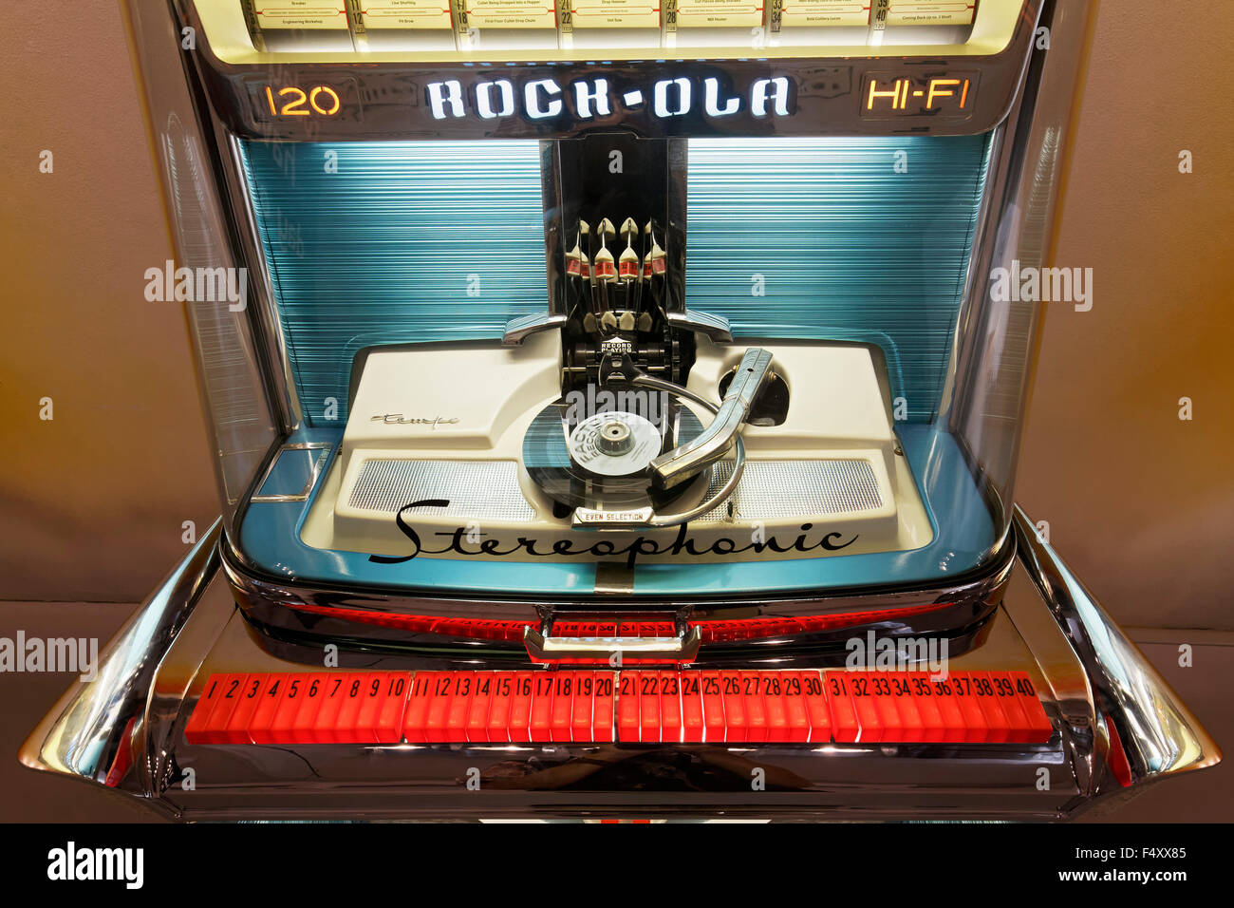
please estimate depth for the red illuminated strip at (617, 707)
Use a full sentence. The red illuminated strip at (617, 707) lies at roughly 92.2 cm from the camera.
What is the distance between the camera and the vinyl record at (607, 456)? Use a full sentence. Along the camera's viewing axis, the vinyl record at (607, 456) is 95.8 cm out.
Please estimate how far the perforated metal grille at (796, 489) lies from the chrome side trim at (1118, 671). Use a full sentence. The distance of the perforated metal grille at (796, 489) from the chrome side trim at (1118, 671) is about 31.3 cm.
Work out how far the chrome side trim at (1118, 671) is from the camera's viewpoint. Use a full sentence. The chrome side trim at (1118, 671) sits 92.9 cm from the camera.
the depth at the perforated metal grille at (796, 489)? Use a full sentence. Relative to the camera, the perforated metal grille at (796, 489) sits at a depth of 95.6 cm.
